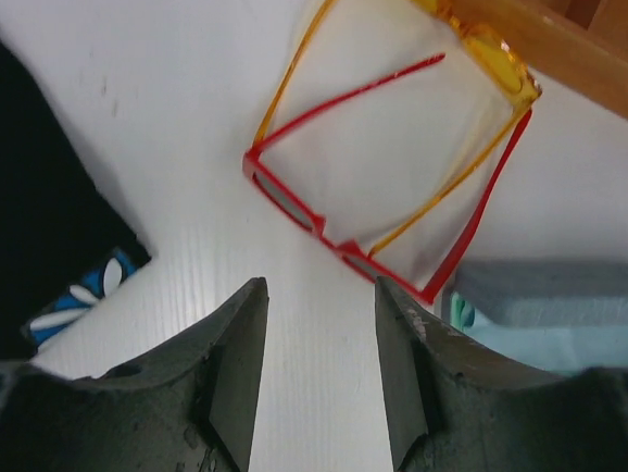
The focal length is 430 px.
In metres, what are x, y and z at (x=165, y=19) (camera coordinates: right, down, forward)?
(-0.099, -0.144, 0.280)

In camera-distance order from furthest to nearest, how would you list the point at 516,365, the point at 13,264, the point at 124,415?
the point at 13,264
the point at 516,365
the point at 124,415

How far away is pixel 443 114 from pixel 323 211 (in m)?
0.11

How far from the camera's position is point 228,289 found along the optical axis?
0.28 m

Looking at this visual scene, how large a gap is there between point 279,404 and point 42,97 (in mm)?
250

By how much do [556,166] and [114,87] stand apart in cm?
30.9

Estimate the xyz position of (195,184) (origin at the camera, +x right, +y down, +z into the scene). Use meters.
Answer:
(-0.078, -0.034, 0.281)

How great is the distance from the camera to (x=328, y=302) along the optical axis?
11.24 inches

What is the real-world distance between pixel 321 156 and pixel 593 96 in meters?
0.20

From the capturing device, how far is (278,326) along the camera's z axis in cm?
28.4

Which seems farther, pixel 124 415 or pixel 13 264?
pixel 13 264

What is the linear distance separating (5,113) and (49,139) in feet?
0.10

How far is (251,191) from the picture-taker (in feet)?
0.93

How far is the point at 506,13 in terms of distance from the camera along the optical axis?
0.841 feet

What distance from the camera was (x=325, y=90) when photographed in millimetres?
286

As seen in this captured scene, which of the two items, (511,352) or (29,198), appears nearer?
(29,198)

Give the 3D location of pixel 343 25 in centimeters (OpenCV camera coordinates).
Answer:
(2.1, -14.4, 28.7)

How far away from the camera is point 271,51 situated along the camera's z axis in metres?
0.28

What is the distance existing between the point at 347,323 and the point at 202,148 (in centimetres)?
15.1

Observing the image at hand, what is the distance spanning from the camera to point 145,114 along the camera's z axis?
0.28 m

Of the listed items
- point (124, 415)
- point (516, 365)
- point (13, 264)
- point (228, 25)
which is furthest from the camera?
point (228, 25)

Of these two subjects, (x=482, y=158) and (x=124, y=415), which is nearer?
(x=124, y=415)

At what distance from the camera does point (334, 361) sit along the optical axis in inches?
11.24
